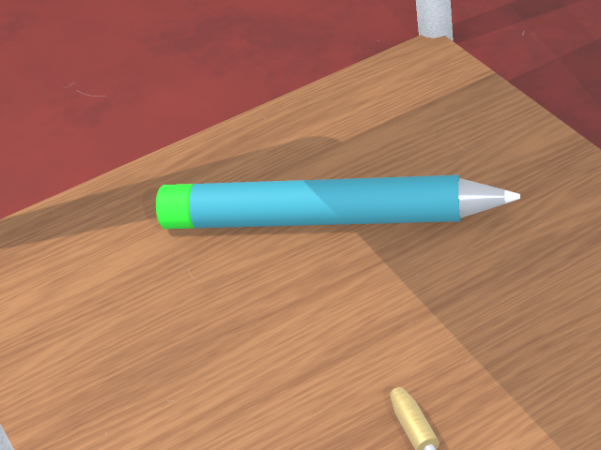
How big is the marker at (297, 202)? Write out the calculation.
True size ≈ 14.1 cm
Opposite edges: (156, 206), (519, 196)
Size in the image = √((519 - 156)² + (206 - 196)²) = 363 px
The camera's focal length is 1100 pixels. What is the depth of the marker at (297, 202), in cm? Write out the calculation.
Depth = focal length · true size / size in the image = 1100 · 14.1 / 363 = 42.7 cm
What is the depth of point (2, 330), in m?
0.417
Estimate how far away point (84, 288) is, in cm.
42.8
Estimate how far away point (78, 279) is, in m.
0.432
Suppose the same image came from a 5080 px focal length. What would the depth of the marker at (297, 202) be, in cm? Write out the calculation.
Depth = focal length · true size / size in the image = 5080 · 14.1 / 363 = 197.3 cm
